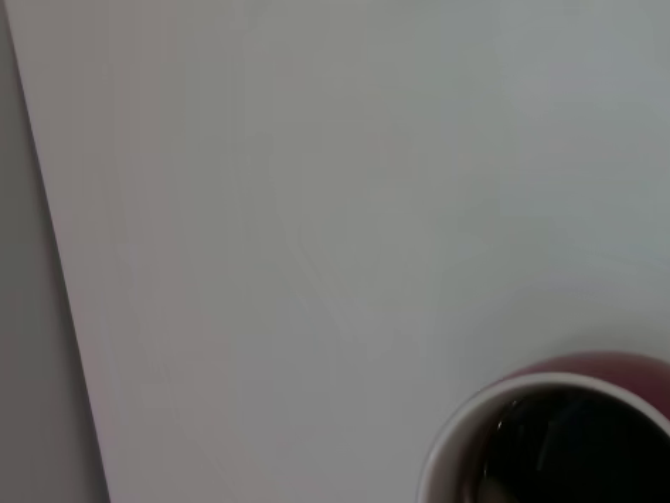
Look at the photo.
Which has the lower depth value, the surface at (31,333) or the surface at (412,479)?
The surface at (412,479).

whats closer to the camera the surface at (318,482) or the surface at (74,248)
The surface at (318,482).

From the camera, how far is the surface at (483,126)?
308 mm.

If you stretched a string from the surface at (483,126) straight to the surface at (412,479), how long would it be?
131 mm.

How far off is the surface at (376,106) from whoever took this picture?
336 mm.

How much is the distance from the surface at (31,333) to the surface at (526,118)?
249 mm.

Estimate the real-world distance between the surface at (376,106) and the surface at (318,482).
148 mm.

